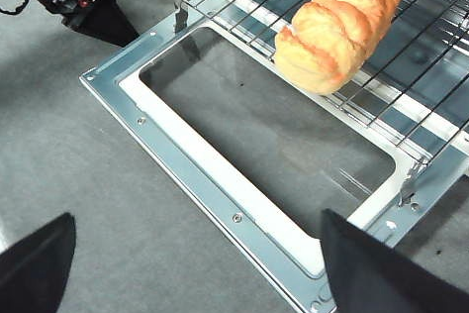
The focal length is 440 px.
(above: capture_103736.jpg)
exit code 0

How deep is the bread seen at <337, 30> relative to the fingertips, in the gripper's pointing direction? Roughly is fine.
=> 193 mm
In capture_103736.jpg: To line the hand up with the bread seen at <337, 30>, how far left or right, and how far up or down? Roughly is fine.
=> 93 mm right and 19 mm up
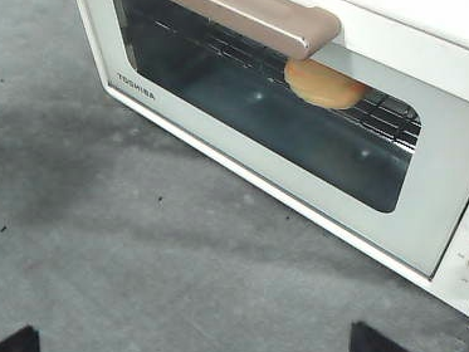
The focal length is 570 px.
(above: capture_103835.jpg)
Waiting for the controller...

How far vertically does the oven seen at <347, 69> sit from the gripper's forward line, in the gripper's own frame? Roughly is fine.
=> 35 mm up
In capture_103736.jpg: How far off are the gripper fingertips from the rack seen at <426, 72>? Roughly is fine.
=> 335 mm
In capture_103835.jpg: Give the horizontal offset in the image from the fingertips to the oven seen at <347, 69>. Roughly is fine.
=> 74 mm right
